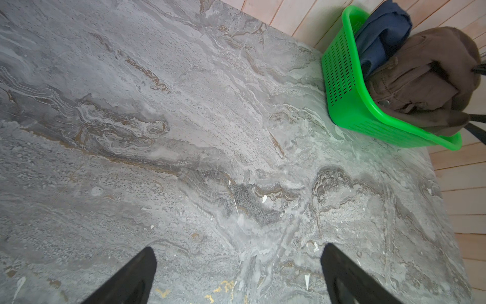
side shift to align with the green basket near (355, 112)	right 23.5 centimeters
remaining end effector advance to the green basket near (355, 112)	27.1 centimeters
gripper-frame vertical shift to the green basket near (355, 112)	up 1.1 centimeters
